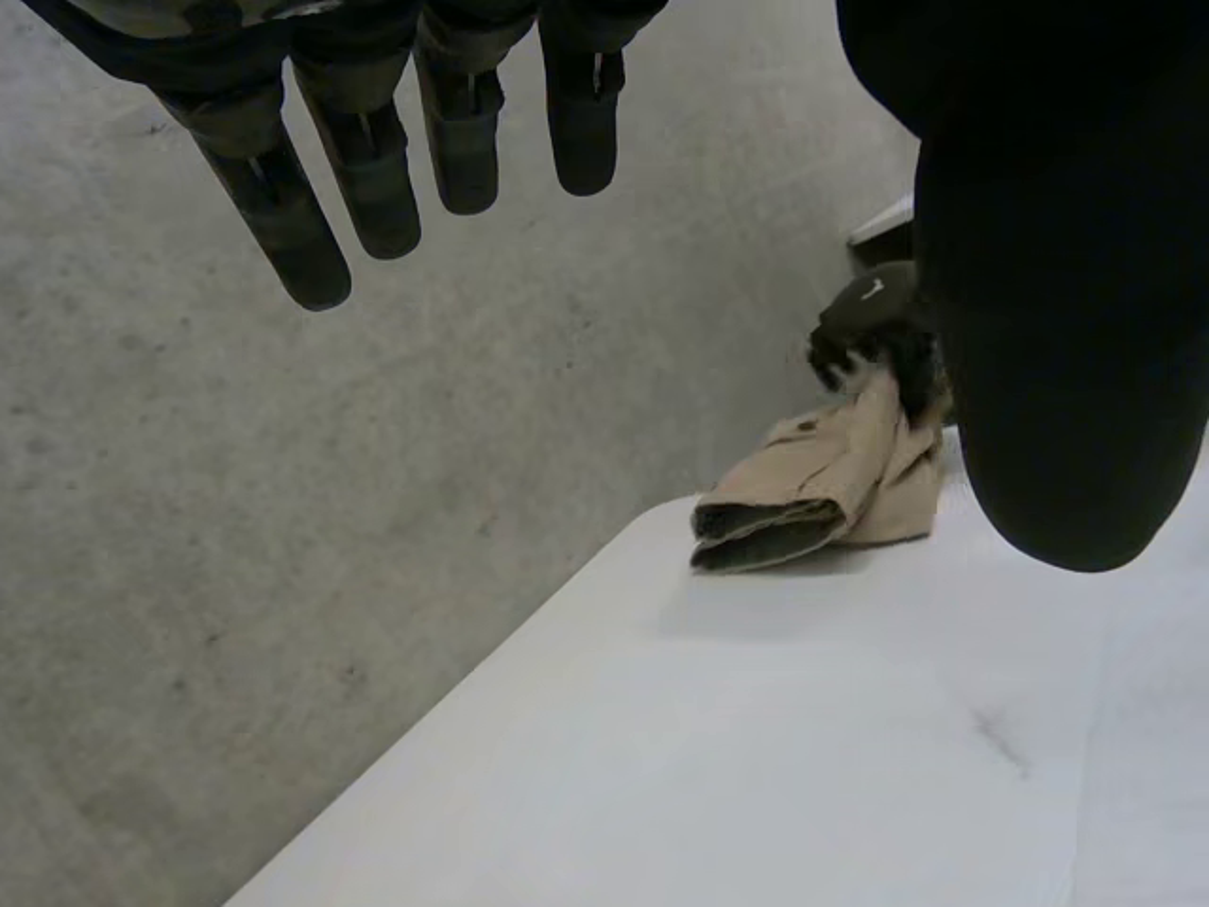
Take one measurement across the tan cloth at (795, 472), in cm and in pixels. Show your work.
Physical span ≈ 18.4 cm
Opposite edges: (714, 488), (937, 445)
Span in the image = √((937 - 714)² + (488 - 445)²) = 227 px
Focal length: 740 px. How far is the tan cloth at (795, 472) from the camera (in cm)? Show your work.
Distance from the camera = focal length × physical span / span in the image = 740 × 18.4 / 227 = 60.0 cm
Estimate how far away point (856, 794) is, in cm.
34.1
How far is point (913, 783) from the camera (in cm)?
33.1
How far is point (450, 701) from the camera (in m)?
0.686
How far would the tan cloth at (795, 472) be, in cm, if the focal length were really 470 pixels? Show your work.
Distance from the camera = focal length × physical span / span in the image = 470 × 18.4 / 227 = 38.1 cm
